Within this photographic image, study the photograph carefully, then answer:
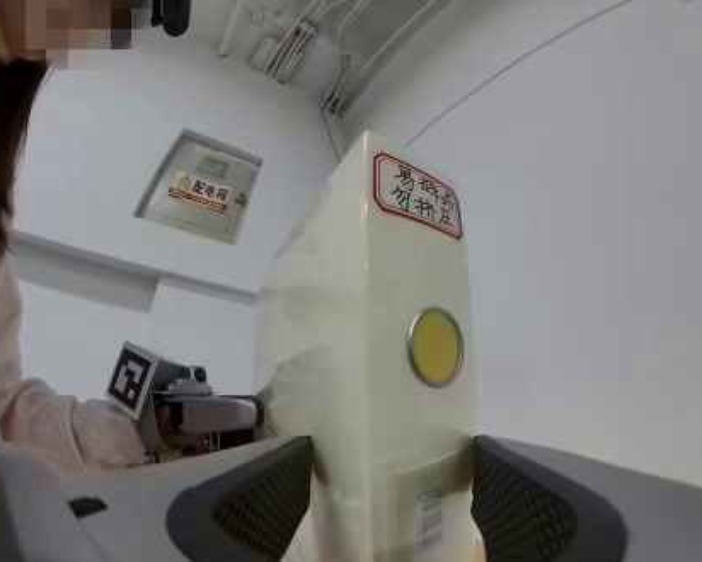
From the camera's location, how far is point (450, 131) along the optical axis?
0.855 metres

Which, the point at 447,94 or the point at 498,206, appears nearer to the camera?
the point at 498,206

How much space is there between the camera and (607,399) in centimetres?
28.4

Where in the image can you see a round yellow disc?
(435, 346)

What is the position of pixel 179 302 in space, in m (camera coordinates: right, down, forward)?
(-0.700, 0.076, 0.973)

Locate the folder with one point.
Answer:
[353, 356]

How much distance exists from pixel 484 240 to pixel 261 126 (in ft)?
4.759

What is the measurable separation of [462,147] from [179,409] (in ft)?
3.211

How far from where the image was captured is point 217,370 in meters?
0.963

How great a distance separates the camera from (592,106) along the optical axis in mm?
418

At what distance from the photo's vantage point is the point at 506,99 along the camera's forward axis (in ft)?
2.175

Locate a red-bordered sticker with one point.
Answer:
(420,194)

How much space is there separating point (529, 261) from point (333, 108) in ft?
6.134

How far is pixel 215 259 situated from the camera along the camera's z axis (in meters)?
1.074

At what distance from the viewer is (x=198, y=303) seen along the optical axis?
1011 millimetres

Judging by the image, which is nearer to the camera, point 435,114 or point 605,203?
point 605,203

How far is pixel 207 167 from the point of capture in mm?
1196

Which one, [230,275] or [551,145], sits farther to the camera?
[230,275]

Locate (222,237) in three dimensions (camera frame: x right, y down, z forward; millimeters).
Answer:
(-584, -200, 1131)

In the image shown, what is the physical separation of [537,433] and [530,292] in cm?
29.8
